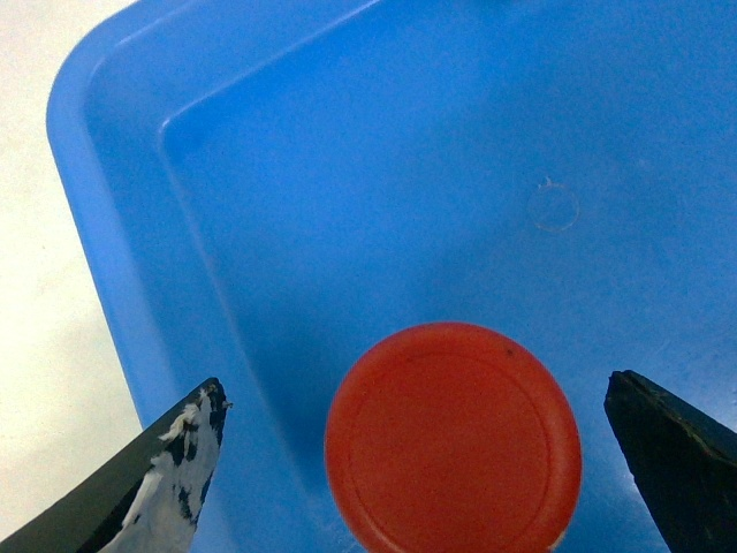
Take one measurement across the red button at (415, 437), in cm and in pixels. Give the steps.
Actual size ≈ 3.8 cm
Edge pixels: (326, 437), (578, 437)
Size in the image = 578 - 326 = 252 px
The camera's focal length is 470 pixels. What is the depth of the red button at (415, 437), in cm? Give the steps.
Depth = focal length · actual size / size in the image = 470 · 3.8 / 252 = 7.1 cm
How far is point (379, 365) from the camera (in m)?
0.074
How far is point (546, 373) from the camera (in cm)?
7.2
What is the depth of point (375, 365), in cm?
7.4
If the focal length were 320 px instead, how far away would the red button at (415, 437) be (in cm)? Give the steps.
Depth = focal length · actual size / size in the image = 320 · 3.8 / 252 = 4.8 cm
